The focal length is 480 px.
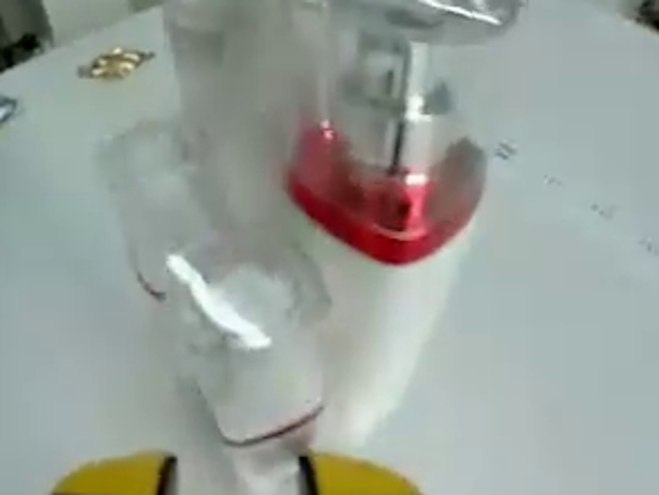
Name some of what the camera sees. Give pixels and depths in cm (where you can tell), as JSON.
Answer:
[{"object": "small clear-capped bottle", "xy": [248, 358]}, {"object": "red-collared pump bottle", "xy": [394, 214], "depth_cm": 8.7}]

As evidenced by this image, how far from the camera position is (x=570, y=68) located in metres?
0.433

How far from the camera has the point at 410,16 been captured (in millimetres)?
71

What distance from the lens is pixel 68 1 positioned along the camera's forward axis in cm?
153.1

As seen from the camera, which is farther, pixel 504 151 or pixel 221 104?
pixel 504 151

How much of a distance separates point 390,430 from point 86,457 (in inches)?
5.08

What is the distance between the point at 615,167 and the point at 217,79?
0.331 m

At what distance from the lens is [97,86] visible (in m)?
0.383

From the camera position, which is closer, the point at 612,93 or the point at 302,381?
the point at 302,381

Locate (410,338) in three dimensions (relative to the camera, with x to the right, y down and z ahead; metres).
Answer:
(0.021, 0.023, 0.117)

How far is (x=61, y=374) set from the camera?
0.191 meters

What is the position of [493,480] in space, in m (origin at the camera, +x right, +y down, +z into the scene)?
(0.072, 0.094, 0.171)

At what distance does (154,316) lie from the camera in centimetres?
21.8

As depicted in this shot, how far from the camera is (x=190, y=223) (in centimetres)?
12.1

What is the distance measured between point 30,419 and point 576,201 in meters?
0.342

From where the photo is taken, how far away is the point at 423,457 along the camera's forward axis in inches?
6.99

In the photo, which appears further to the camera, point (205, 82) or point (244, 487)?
point (244, 487)

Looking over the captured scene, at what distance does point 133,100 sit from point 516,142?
1.016 feet
